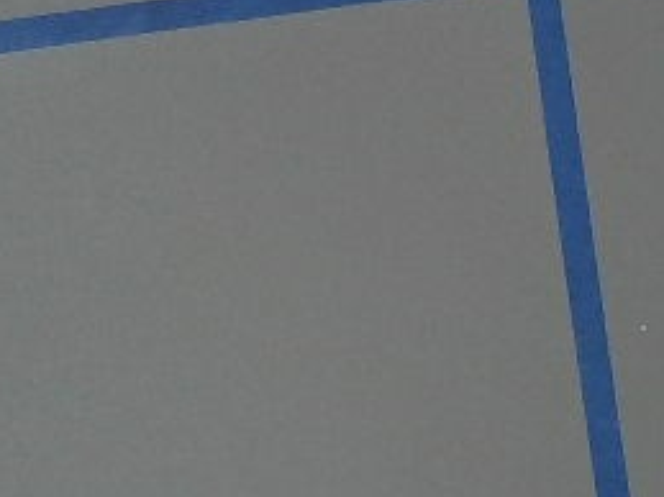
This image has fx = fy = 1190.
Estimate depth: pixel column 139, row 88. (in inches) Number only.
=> 14
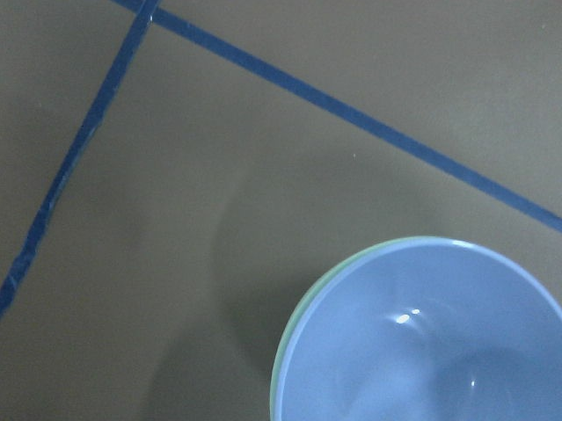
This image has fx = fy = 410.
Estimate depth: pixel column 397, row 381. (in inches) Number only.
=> 10
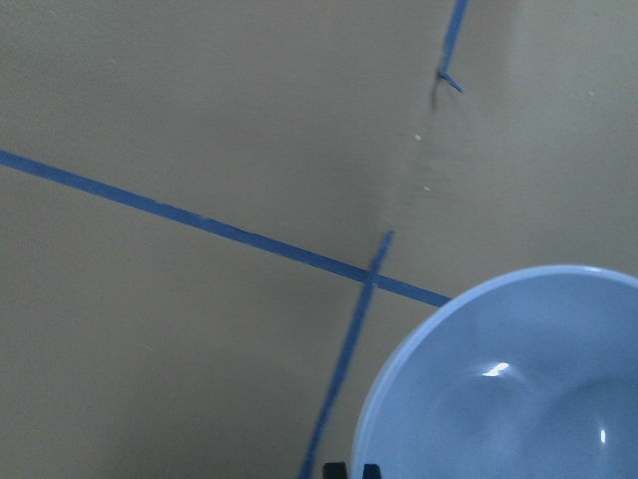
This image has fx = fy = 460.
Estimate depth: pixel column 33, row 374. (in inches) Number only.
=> 12
